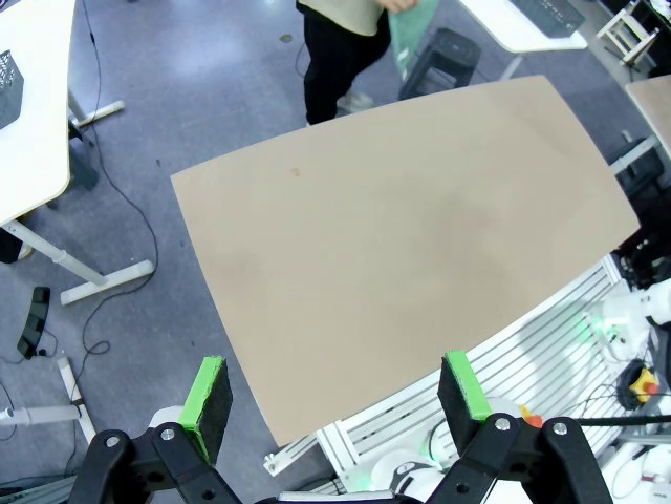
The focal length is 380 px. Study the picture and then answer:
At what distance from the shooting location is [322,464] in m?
1.41

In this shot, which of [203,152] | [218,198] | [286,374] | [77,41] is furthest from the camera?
[77,41]

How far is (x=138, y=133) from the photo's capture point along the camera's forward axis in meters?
1.78

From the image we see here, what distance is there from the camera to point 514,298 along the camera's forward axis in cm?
78.2

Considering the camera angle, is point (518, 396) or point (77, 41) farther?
point (77, 41)

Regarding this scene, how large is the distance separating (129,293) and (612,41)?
5022 millimetres

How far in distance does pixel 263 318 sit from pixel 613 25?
15.673ft

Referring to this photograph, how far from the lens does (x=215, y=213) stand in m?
0.75

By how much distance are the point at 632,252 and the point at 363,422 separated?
6.756 feet

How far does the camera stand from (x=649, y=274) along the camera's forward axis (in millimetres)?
1868

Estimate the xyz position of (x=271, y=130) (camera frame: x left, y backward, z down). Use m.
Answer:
(0.324, -1.871, -0.663)

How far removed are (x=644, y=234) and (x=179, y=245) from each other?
8.425 feet

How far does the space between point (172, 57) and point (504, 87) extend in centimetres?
193.3

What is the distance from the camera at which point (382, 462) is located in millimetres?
743

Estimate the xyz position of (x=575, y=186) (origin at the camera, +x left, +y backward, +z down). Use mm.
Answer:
(-684, -915, -207)

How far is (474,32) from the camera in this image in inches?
93.04

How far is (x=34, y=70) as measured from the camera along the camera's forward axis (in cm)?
82.4

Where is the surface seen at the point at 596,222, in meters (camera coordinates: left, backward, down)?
(-0.736, -0.889, -0.105)

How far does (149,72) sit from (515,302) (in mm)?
2243

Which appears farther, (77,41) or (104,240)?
(77,41)

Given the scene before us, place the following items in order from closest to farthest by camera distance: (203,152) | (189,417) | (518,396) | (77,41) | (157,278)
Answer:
(189,417) → (518,396) → (157,278) → (203,152) → (77,41)

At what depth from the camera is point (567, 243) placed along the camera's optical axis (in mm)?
851

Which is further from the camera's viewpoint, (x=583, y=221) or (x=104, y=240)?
(x=104, y=240)
